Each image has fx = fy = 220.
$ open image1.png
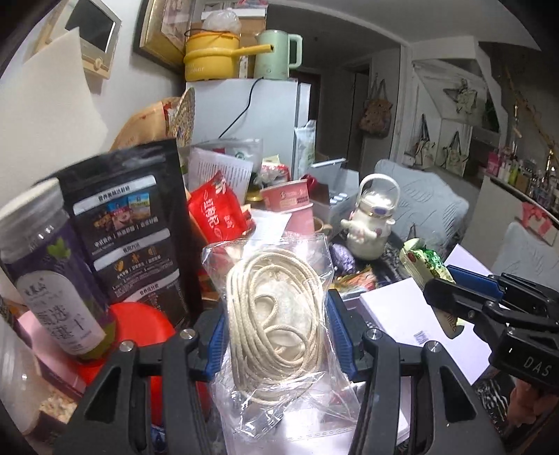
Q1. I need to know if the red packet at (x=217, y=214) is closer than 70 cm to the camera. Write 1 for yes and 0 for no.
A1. 1

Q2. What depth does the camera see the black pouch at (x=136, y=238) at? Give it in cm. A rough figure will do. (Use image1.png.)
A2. 17 cm.

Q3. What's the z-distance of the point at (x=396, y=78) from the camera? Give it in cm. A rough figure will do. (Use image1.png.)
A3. 133 cm.

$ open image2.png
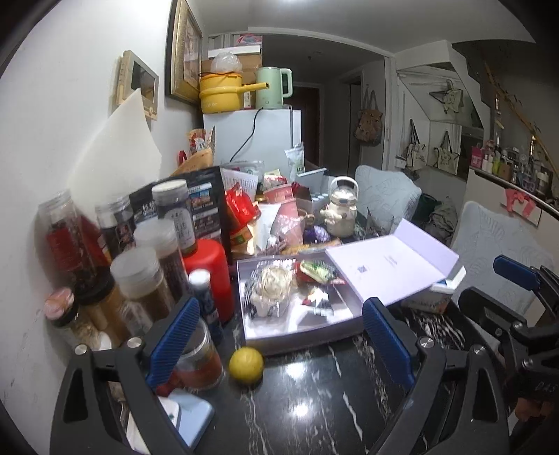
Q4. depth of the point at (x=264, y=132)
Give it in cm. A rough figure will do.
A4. 101 cm.

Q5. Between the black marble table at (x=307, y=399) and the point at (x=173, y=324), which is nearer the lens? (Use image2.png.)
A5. The point at (x=173, y=324).

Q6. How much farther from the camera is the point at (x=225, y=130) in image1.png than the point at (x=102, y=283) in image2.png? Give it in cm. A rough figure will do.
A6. 53 cm.

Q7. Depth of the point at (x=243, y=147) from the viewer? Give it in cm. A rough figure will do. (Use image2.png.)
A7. 103 cm.

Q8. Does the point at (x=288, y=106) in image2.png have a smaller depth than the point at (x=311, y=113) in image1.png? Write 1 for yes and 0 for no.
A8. 1

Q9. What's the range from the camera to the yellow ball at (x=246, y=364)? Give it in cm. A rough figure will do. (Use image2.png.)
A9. 27 cm.

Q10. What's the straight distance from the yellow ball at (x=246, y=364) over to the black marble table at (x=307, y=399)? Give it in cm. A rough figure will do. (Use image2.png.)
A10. 11 cm.

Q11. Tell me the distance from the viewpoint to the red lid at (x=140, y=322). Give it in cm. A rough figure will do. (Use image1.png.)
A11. 13 cm.

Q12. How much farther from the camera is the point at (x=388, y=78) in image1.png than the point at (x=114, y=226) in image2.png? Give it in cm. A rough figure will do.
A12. 123 cm.

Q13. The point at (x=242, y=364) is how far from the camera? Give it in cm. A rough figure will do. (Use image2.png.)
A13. 27 cm.

